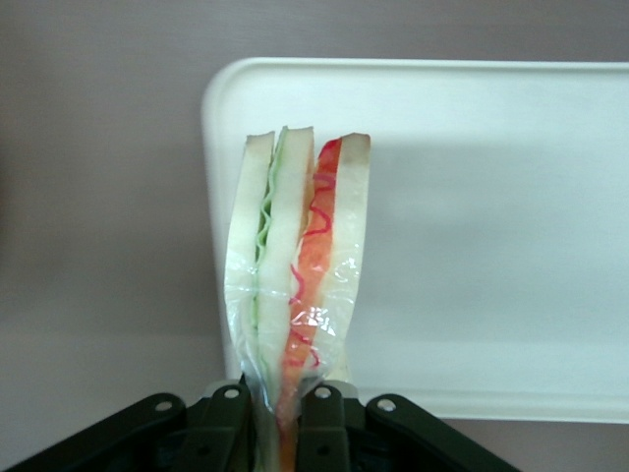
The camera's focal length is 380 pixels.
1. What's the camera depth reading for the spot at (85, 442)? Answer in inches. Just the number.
3.7
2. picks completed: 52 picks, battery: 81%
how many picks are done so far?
52 picks
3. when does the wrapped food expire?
Can't tell from the photo.
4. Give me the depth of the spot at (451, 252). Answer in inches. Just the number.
10.6
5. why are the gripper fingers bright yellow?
They aren't, they're black.
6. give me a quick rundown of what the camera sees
A black gripper at the bottom edge is holding a sandwich in clear plastic wrap, with white bread and green and orange-red layers. Behind it is a white rectangular tray with rounded corners, otherwise empty. The tray sits on a plain grey-brown surface.
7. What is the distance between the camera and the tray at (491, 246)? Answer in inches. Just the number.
10.4
